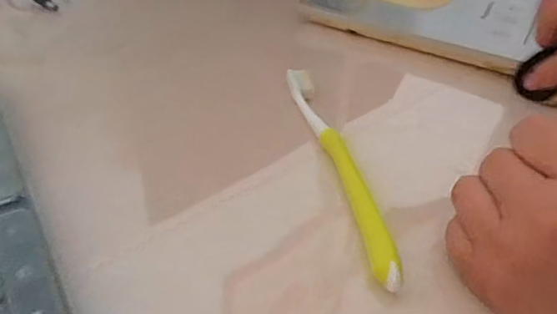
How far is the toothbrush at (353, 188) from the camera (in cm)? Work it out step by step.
Edges: (298, 69), (398, 289)
True span parallel to the image plane ≈ 14.2 cm
Span in pixels = √((398 − 298)² + (289 − 69)²) = 242 px
Focal length ≈ 510 px
Distance = focal length × true span ÷ span in pixels = 510 × 14.2 ÷ 242 = 29.9 cm
